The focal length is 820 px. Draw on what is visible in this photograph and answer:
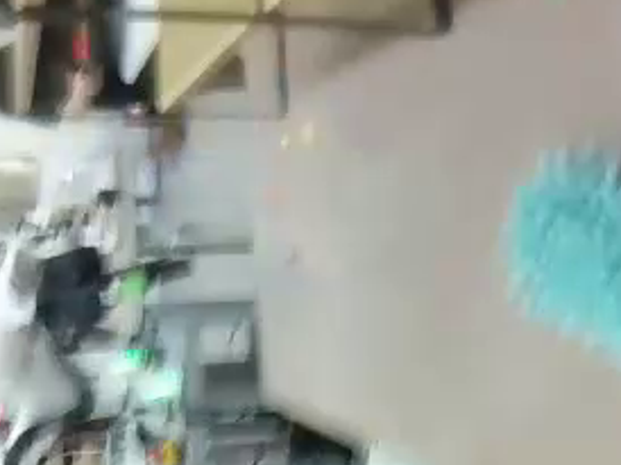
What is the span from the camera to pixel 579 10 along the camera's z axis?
51.7 cm

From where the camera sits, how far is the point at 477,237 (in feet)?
2.13

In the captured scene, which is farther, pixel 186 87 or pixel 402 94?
pixel 186 87

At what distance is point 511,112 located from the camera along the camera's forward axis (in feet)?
1.96

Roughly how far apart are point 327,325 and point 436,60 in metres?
0.38

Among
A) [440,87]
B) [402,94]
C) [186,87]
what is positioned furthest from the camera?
[186,87]

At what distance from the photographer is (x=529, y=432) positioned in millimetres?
586

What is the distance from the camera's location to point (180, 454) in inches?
99.13

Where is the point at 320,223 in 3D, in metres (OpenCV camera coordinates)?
(0.012, -0.011, 0.961)

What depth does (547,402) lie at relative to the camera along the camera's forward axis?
0.56m

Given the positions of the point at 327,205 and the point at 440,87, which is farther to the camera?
the point at 327,205

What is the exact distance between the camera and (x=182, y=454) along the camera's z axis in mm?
2518

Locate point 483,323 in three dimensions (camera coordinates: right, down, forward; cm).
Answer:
(13.9, 7.1, 64.3)

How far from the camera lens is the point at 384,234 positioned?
803 mm

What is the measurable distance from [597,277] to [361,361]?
0.41 m

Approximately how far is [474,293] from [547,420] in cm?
13.1

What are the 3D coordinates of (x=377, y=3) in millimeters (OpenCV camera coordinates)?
(66, -229, 795)

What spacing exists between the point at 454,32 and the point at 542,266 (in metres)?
0.23

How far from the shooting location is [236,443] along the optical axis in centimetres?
262.1

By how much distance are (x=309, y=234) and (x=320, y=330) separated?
0.12m

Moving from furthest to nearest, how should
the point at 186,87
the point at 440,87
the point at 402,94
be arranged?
the point at 186,87 → the point at 402,94 → the point at 440,87

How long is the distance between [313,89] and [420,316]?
13.54 inches
